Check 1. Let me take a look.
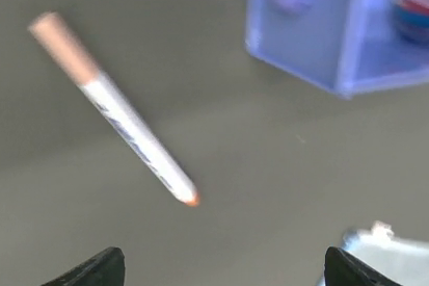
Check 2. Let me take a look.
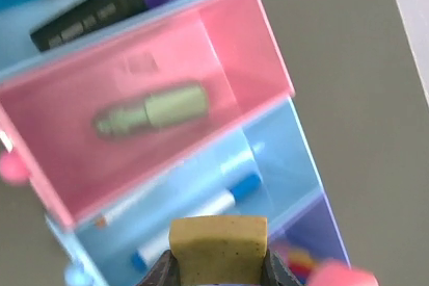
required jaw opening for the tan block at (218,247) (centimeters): 3.1
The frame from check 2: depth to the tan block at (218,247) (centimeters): 13.2
